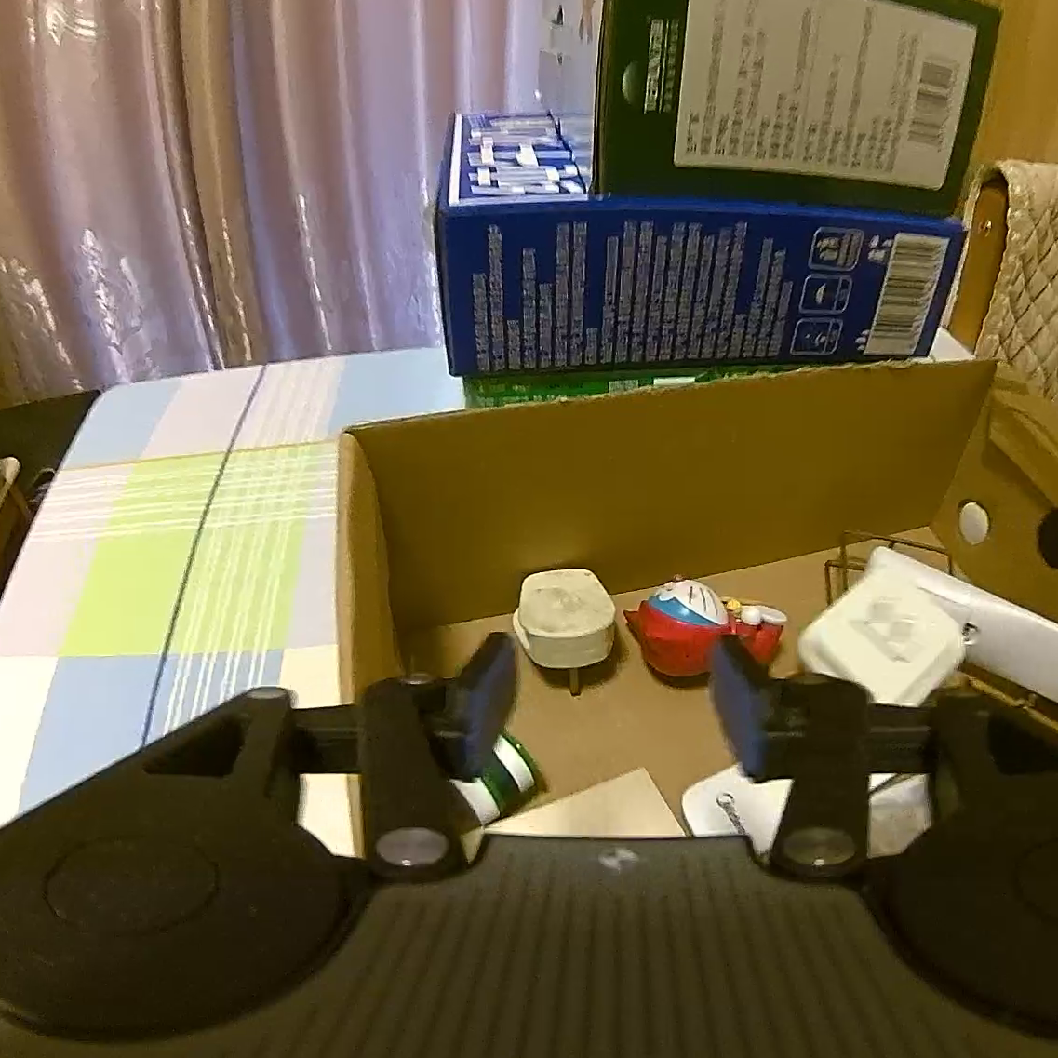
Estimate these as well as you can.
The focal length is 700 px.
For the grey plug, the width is 5.5cm.
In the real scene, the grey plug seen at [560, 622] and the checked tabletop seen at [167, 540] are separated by 26.1cm, point to point.
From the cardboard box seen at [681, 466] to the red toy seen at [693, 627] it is 7.3cm.
